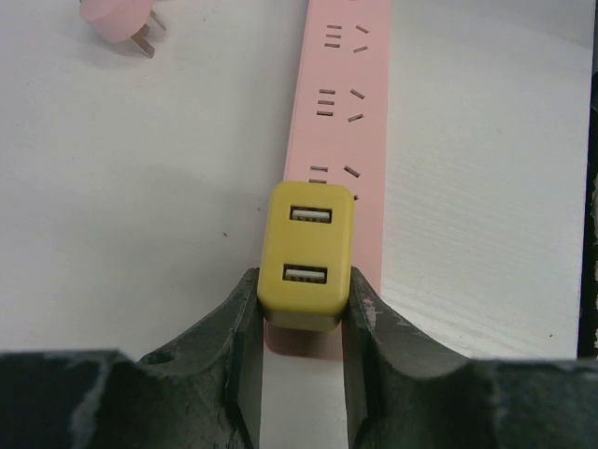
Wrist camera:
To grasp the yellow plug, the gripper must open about 2.5 cm.
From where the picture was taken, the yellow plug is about 11.4 cm away.
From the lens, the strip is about 18.7 cm away.
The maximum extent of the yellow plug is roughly 4.3 cm.
